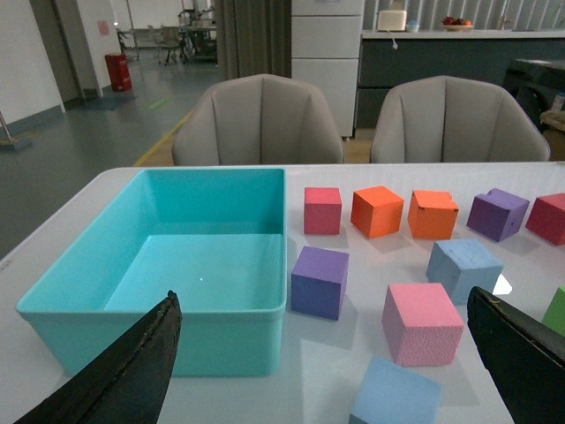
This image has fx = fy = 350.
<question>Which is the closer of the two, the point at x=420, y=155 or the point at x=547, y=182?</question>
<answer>the point at x=547, y=182</answer>
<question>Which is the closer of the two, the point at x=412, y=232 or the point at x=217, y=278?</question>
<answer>the point at x=217, y=278</answer>
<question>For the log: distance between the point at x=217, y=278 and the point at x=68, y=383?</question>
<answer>16.9 inches</answer>
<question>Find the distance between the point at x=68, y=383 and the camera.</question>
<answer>2.6 inches</answer>
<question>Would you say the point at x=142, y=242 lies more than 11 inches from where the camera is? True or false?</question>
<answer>true</answer>
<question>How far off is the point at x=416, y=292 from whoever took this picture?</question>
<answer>14.7 inches</answer>
